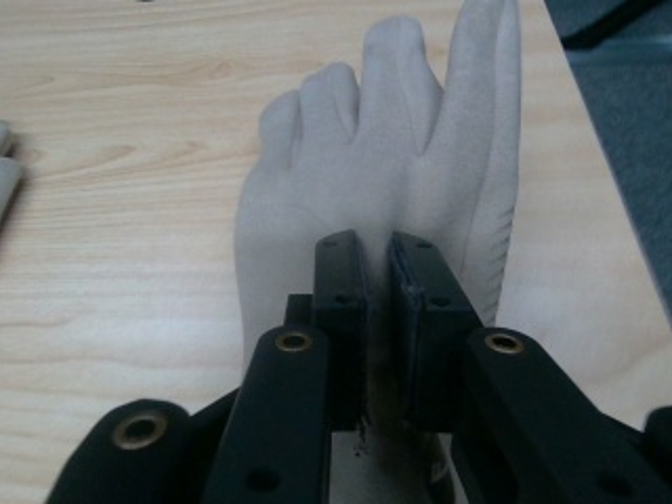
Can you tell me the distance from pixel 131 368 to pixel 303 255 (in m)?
0.079

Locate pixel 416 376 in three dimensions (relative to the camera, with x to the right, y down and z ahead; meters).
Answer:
(0.014, 0.021, 0.079)

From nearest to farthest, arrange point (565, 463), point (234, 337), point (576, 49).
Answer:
point (565, 463) → point (234, 337) → point (576, 49)

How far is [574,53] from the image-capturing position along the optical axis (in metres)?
1.166

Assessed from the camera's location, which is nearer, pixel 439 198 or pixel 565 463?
pixel 565 463

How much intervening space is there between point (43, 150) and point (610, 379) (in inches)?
10.86

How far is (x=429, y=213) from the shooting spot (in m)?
0.135

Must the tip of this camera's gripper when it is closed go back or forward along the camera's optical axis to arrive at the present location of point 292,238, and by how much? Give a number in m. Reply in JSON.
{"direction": "forward", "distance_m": 0.048}

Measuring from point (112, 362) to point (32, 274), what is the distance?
0.062m

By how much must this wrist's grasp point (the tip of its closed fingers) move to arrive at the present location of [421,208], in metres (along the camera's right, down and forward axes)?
(0.019, -0.019, 0.024)

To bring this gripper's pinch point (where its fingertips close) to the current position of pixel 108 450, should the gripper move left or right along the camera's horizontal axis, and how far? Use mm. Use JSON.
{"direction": "left", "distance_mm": 33}

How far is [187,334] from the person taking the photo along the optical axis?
173mm

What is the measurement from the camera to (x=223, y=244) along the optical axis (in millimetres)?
194

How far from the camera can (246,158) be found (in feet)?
0.722

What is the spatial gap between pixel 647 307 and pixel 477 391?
0.443ft

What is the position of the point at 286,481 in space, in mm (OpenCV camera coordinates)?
(-5, 24, 47)

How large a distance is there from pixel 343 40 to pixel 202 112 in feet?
0.301

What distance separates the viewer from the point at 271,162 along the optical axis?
0.605 feet

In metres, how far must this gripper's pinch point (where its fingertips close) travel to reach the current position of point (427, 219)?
0.034

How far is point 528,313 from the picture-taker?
16.7cm

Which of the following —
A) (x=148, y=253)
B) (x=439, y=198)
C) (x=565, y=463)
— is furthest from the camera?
(x=148, y=253)

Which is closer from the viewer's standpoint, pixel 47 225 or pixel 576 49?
pixel 47 225

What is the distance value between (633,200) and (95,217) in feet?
3.342

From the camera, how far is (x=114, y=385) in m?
0.165

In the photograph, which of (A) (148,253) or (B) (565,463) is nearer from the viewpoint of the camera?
(B) (565,463)

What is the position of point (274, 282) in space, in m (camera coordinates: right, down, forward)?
(-0.021, 0.010, 0.153)

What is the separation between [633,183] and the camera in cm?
95.1
